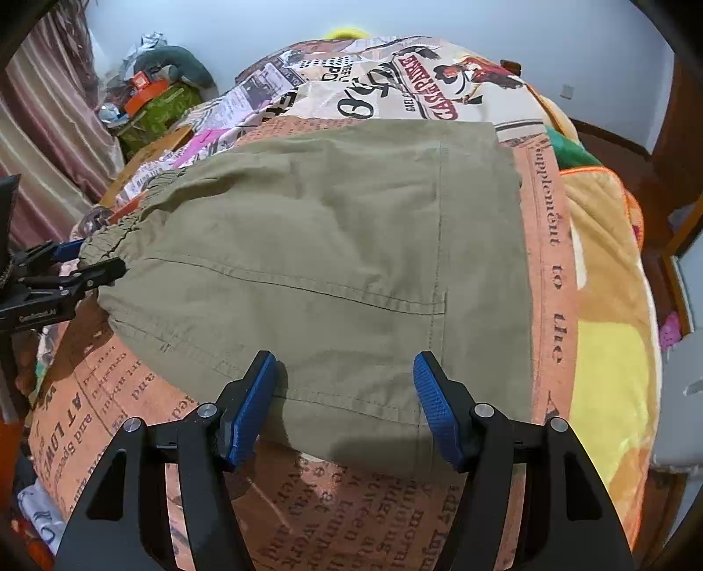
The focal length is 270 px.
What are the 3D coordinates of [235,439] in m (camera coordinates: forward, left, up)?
(0.066, 0.031, -0.043)

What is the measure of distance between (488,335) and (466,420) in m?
0.07

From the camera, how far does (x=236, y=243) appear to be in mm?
168

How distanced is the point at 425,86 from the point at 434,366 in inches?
18.18

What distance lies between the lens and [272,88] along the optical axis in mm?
511

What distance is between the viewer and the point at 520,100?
0.24 meters

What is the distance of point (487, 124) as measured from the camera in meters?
0.24

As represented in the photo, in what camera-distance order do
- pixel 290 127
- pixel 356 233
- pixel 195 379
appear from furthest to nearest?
pixel 290 127, pixel 356 233, pixel 195 379

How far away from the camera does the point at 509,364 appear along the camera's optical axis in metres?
0.12

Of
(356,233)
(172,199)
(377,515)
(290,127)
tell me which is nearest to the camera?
(377,515)

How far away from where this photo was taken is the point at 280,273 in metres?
0.15

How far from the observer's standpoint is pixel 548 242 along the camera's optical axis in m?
0.17

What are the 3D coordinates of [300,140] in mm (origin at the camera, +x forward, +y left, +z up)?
(247, 45, 156)

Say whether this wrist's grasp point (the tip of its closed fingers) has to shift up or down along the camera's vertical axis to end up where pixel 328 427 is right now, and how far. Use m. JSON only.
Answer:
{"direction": "down", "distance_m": 0.021}

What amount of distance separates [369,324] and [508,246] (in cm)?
10.9

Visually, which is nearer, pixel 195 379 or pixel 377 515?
pixel 377 515

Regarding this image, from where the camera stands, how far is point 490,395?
111 mm

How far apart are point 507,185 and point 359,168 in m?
0.12

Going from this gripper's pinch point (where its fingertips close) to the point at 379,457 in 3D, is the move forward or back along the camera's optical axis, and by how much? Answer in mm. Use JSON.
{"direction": "back", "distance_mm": 33}

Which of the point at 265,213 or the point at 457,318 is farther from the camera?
the point at 265,213

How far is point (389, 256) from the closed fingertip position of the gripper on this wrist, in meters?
0.07

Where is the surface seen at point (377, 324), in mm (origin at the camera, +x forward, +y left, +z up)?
(134, -17, -16)

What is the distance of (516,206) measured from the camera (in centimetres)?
17.0

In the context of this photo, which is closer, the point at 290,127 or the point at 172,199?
the point at 172,199

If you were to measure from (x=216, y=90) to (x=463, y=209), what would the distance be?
6.204ft

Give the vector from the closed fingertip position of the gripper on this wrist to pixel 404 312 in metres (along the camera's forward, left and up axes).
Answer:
(0.008, -0.030, 0.026)

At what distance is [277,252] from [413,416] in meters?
0.12
